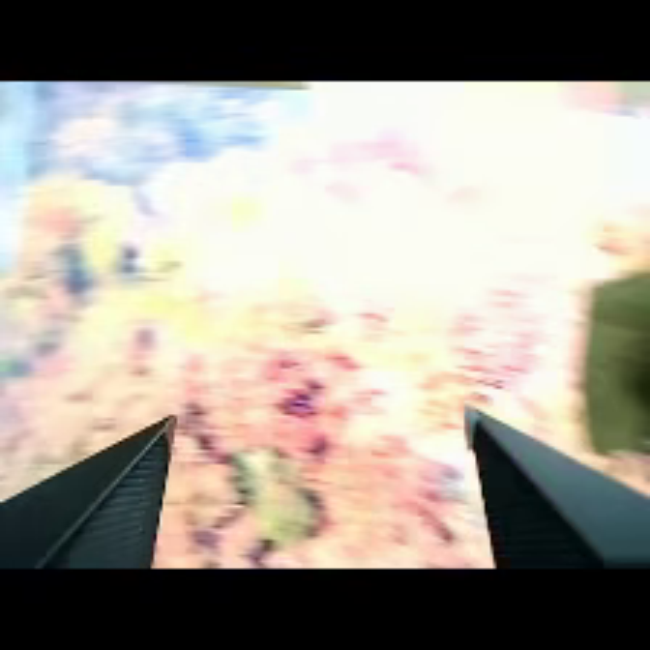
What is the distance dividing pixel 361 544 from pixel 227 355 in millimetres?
133

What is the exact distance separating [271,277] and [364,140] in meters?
0.10

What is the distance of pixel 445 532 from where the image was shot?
394mm

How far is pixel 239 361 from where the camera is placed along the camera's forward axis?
41.1cm

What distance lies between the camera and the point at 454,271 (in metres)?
0.40

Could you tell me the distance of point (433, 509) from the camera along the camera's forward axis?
0.40 metres

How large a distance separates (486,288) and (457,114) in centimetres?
10.4

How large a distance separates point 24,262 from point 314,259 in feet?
0.58

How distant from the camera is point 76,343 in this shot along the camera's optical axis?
41.9 centimetres

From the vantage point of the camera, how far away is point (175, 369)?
1.356 ft

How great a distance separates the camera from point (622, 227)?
0.40 meters

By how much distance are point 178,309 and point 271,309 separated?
0.182 ft

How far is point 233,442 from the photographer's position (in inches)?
16.08

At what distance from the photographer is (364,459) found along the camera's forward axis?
15.78 inches

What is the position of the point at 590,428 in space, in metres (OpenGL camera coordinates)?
(0.161, -0.052, -0.391)

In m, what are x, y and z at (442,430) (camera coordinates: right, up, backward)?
(0.079, -0.054, -0.398)

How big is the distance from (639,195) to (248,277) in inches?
9.08

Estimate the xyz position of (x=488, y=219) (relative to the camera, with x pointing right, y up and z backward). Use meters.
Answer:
(0.107, 0.068, -0.403)
